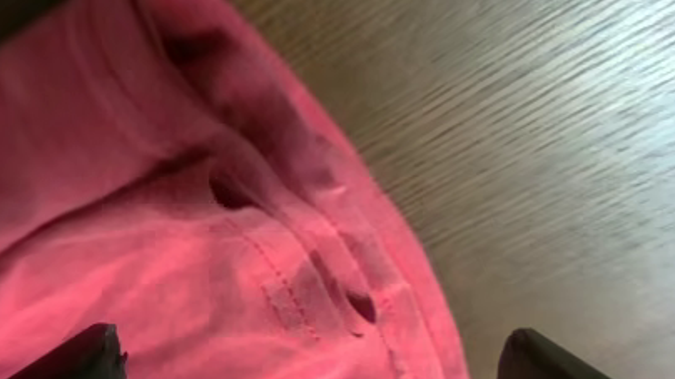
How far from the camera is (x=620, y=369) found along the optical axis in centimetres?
20.4

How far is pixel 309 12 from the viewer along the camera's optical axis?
11.8 centimetres

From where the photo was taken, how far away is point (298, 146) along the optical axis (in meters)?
0.135

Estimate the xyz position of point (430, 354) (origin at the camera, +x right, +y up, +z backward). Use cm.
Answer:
(3.0, -5.4, -18.4)

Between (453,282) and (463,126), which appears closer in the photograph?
(463,126)

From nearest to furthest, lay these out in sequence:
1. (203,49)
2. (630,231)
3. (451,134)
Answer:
(203,49), (451,134), (630,231)

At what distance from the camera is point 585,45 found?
0.130m

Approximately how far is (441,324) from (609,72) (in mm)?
90

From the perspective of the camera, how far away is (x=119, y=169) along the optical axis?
13.3 cm

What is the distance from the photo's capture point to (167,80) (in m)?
0.121

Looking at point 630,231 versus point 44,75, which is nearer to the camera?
point 44,75

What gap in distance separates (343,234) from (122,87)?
7.0 centimetres

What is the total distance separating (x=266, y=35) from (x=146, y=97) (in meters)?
0.032

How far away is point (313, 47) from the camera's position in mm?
123

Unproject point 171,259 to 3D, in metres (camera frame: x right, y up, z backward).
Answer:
(-0.047, -0.020, -0.151)

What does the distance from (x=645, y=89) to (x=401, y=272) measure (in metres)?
0.081

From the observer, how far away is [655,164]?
152mm

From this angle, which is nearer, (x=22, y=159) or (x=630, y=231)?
(x=22, y=159)

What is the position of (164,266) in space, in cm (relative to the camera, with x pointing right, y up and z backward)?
(-4.9, -2.2, -15.2)

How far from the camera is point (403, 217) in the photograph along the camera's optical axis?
154mm

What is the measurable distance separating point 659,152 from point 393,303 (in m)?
0.085

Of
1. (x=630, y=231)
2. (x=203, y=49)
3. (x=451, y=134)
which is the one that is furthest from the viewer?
(x=630, y=231)

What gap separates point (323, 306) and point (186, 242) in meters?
0.045
